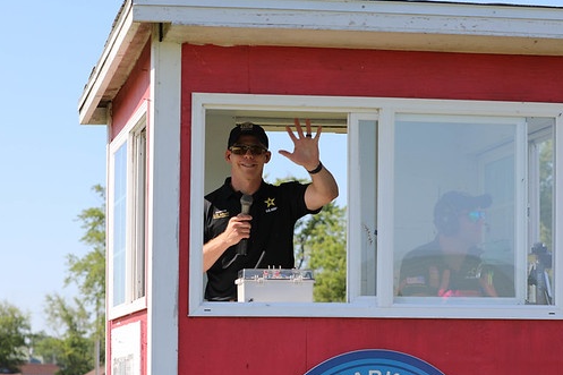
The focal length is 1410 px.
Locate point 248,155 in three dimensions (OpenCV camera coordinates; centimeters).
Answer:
(-19, -19, 832)

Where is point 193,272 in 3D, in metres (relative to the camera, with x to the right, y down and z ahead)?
(-0.45, 0.44, 7.24)

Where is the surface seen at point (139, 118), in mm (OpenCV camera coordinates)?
(-810, -396, 8072)

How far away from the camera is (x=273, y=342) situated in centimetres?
727

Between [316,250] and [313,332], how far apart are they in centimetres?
4095

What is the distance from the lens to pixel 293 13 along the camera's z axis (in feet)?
23.9

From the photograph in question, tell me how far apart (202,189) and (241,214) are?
0.76 metres

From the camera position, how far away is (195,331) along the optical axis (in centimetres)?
720

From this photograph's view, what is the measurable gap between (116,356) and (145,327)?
1461mm

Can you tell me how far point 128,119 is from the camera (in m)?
8.62

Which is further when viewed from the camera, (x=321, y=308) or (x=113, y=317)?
(x=113, y=317)

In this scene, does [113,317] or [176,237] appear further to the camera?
[113,317]

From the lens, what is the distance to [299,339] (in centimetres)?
728

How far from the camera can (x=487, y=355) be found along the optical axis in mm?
7479

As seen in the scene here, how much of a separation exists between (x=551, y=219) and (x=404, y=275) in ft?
2.85

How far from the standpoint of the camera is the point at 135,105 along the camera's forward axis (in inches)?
326

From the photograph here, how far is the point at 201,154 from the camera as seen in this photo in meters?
7.33

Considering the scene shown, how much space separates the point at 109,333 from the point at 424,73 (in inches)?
123

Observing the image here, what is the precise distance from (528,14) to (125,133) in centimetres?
266

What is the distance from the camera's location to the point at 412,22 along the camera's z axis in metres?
7.36
